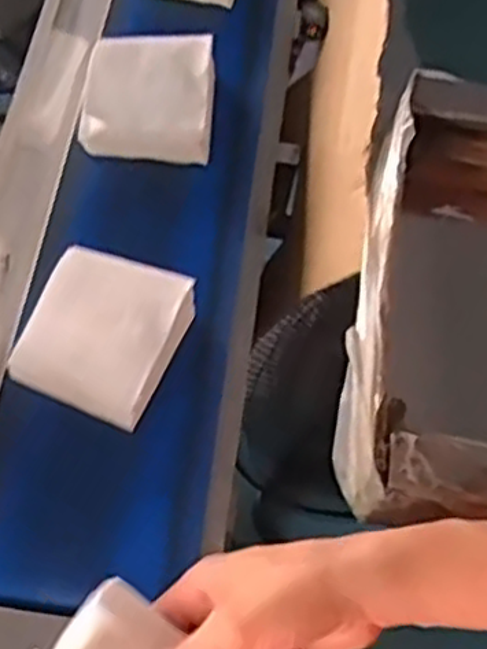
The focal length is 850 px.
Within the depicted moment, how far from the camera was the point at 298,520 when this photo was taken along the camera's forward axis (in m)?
1.416

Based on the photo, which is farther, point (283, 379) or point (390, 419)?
point (283, 379)

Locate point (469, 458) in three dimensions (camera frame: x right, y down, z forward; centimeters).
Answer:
(12.0, 7.4, 46.2)

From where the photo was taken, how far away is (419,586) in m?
0.388

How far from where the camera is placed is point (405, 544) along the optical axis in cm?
38.7

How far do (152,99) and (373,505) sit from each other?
0.358 metres

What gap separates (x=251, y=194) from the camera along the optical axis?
692 millimetres

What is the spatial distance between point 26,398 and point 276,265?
0.897 feet

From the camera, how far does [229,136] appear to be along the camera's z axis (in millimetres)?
706

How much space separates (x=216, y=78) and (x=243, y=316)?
222 millimetres

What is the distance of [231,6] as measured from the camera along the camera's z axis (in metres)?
0.788

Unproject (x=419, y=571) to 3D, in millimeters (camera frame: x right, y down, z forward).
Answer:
(81, 114, 386)

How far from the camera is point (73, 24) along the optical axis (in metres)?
0.709

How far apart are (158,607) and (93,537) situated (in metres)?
0.111

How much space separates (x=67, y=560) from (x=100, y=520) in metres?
0.034

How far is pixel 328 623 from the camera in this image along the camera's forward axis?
37.8 centimetres

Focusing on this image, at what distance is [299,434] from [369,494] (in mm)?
818

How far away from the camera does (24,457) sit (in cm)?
53.2

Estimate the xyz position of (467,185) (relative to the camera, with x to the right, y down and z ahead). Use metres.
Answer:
(0.153, -0.091, 0.635)
